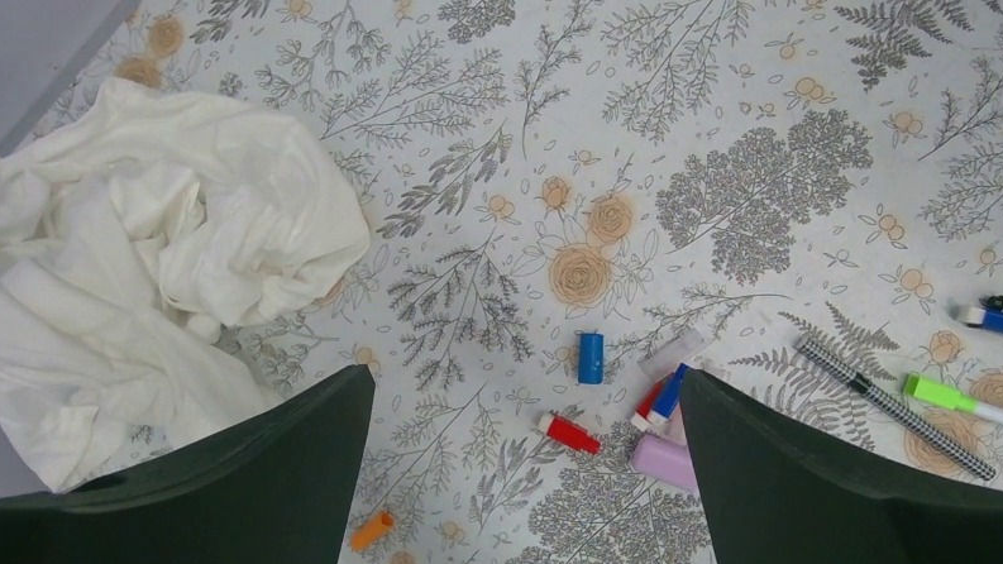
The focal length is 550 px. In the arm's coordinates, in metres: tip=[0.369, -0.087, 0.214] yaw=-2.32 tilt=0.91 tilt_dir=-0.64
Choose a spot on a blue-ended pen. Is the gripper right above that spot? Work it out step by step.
Blue-ended pen: at (997, 321)
Where the gripper would land: (576, 349)
Gap right in the picture ≈ 0.238 m
Gap up in the picture ≈ 0.017 m
Picture right, in the arm's axes = (cos(yaw), sin(yaw)) = (cos(-2.32), sin(-2.32)) = (-0.681, -0.732)
Picture up, in the arm's axes = (-sin(yaw), cos(yaw)) = (0.732, -0.681)
Move = gap right * picture right + gap up * picture up = 0.238 * (-0.681, -0.732) + 0.017 * (0.732, -0.681) = (-0.150, -0.186) m
Goal = tip + move = (0.369, -0.087) + (-0.150, -0.186) = (0.219, -0.273) m
Distance to move = sqrt((-0.150)^2 + (-0.186)^2) = 0.239 m
Lined up (within 0.02 m)? 0.239 >= 0.02, so no
